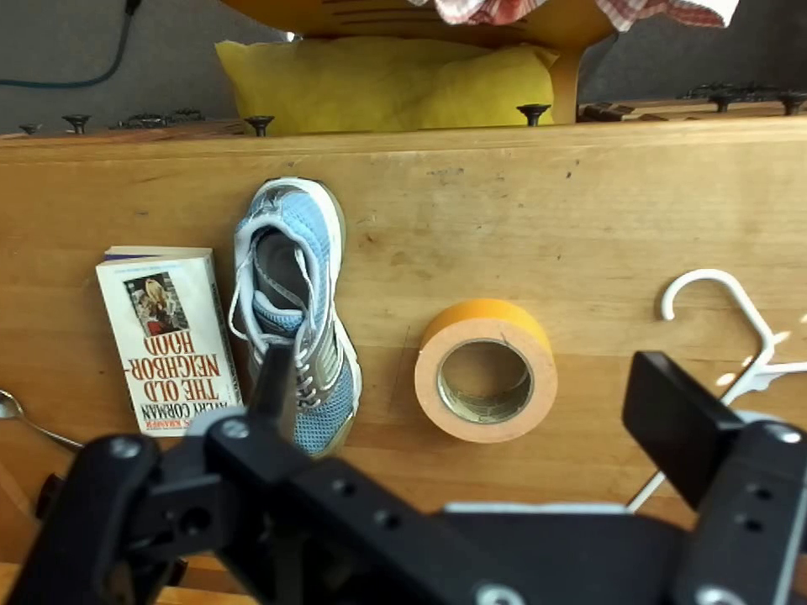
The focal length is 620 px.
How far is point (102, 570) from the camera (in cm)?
8.1
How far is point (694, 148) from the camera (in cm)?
47.0
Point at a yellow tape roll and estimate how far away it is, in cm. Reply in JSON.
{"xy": [492, 418], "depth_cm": 53.5}
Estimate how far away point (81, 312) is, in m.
0.631
